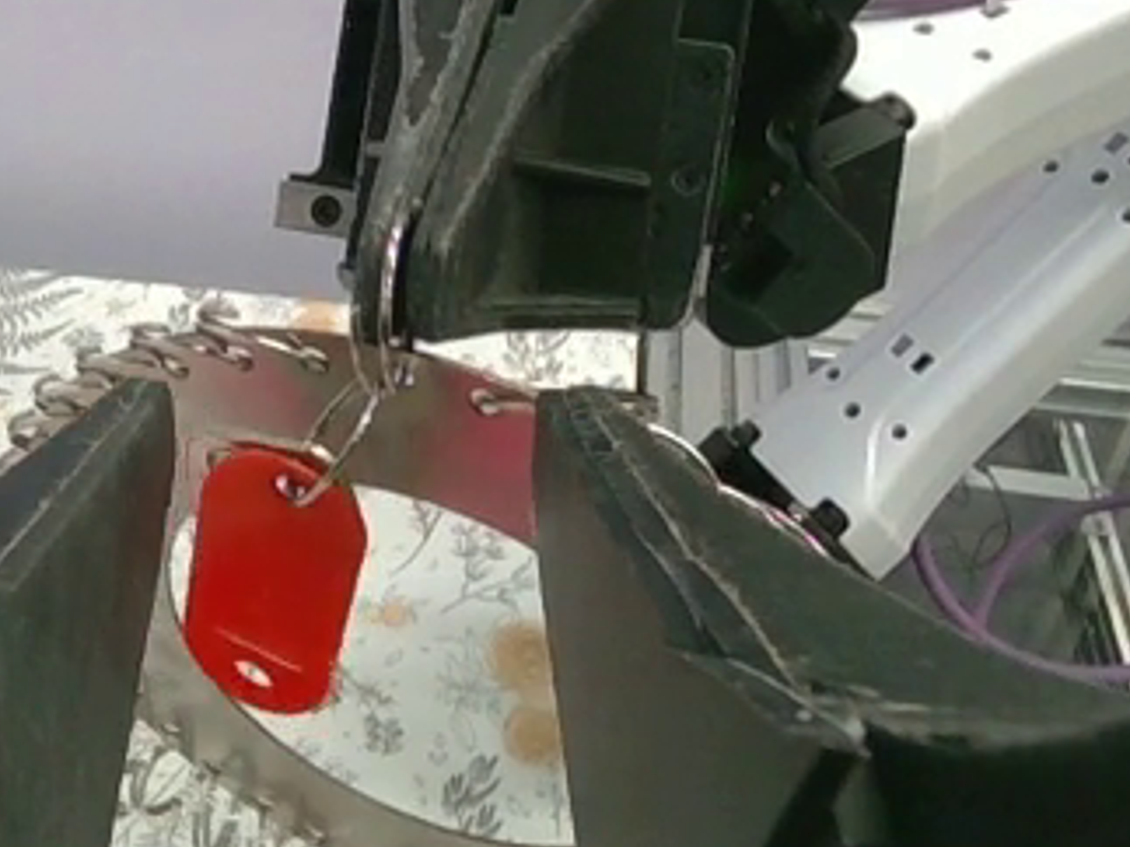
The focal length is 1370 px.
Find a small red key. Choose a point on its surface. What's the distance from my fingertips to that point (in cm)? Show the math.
Where the fingertips would meet: at (344, 416), depth ≈ 14.9 cm
Small red key: at (274, 544), depth ≈ 15.9 cm
Ahead = object depth − fingertip depth = 15.9 − 14.9 = 1.0 cm
Right of the fingertips ≈ -0.8 cm
Down from the fingertips ≈ 1.6 cm
Straight-line distance = √(ahead² + right² + down²) = √(1.0² + (-0.8)² + 1.6²) = 2.0 cm
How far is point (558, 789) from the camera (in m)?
0.56
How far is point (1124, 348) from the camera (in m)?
0.79
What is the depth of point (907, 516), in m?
0.48
